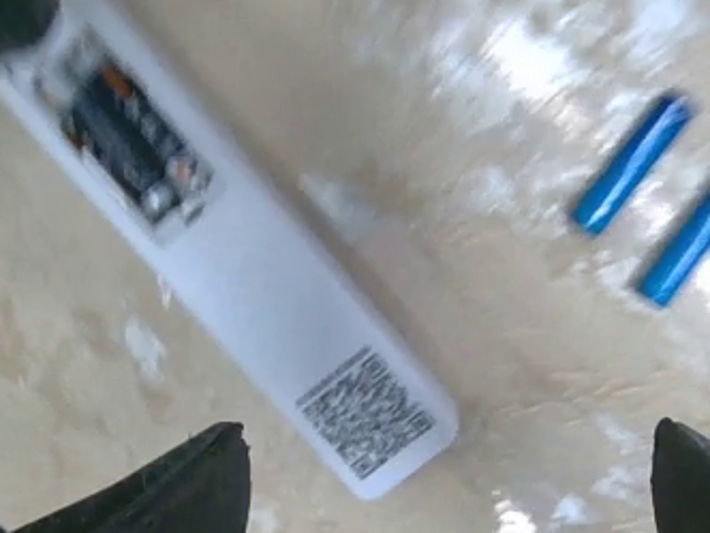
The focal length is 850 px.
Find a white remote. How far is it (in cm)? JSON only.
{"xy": [95, 93], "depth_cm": 20.4}
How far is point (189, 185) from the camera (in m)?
0.209
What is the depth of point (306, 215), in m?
0.232
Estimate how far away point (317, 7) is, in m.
0.221
